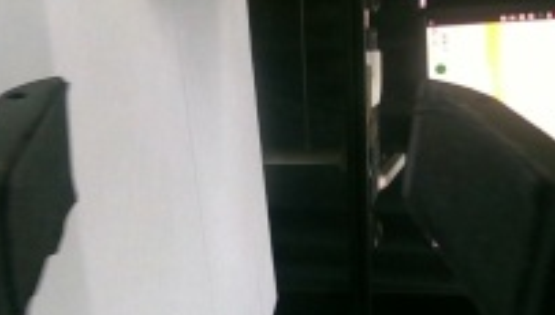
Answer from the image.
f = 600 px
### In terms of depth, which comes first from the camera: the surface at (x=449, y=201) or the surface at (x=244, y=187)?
surface at (x=449, y=201)

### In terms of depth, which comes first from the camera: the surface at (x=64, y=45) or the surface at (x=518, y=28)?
surface at (x=64, y=45)

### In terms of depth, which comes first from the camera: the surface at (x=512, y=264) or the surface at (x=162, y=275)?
surface at (x=512, y=264)

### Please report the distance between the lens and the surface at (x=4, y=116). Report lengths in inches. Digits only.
3.1

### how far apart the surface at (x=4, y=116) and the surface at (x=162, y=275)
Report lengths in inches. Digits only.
6.5

